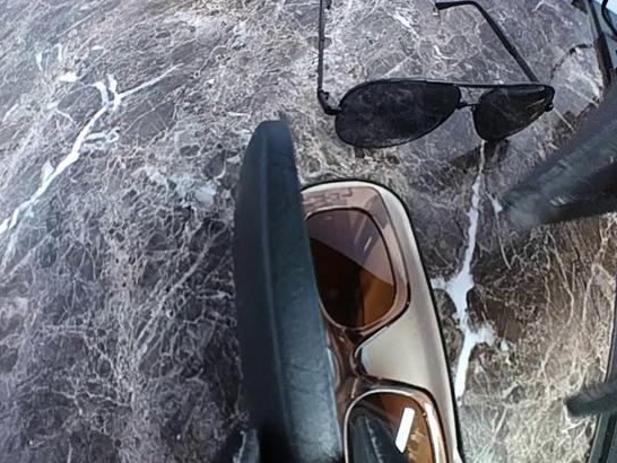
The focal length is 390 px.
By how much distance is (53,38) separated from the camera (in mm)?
223

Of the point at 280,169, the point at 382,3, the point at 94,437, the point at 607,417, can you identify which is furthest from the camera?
the point at 382,3

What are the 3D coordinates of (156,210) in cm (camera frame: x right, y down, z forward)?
(-7.4, -1.0, 17.9)

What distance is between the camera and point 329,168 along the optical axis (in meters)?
0.20

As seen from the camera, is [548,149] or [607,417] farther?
[548,149]

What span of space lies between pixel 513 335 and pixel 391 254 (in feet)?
0.28

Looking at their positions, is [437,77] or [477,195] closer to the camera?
[477,195]

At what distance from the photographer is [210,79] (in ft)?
0.71

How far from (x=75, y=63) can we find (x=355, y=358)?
0.25 m

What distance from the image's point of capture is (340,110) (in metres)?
0.17

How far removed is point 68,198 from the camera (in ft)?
0.57

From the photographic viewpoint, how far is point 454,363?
0.17 m

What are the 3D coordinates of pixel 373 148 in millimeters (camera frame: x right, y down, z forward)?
(35, -45, 206)

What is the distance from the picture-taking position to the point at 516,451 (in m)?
0.15

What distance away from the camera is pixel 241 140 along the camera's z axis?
200mm

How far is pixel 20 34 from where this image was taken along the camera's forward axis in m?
0.23

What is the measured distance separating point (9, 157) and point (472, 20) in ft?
1.18

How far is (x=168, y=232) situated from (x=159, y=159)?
42 mm

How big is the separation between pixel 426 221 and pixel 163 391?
14.9 centimetres

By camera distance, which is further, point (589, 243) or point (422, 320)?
point (589, 243)

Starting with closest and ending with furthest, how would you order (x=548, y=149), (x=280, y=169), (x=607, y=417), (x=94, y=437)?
(x=280, y=169)
(x=94, y=437)
(x=607, y=417)
(x=548, y=149)

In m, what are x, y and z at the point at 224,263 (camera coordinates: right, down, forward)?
(-0.038, 0.015, 0.172)

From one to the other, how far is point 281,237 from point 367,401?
72 millimetres
